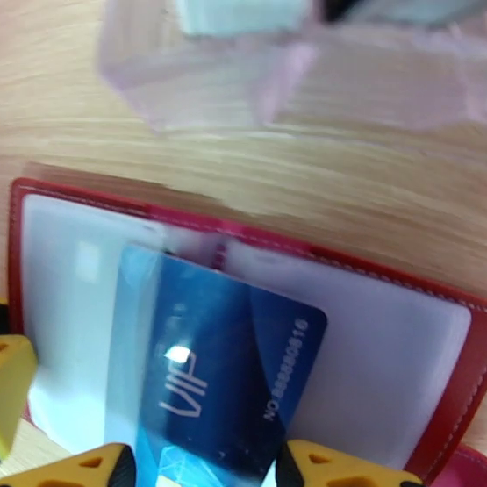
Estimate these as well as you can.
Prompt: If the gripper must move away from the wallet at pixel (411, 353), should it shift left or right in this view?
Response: left

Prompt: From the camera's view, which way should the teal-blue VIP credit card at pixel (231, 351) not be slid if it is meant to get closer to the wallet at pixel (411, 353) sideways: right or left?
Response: left

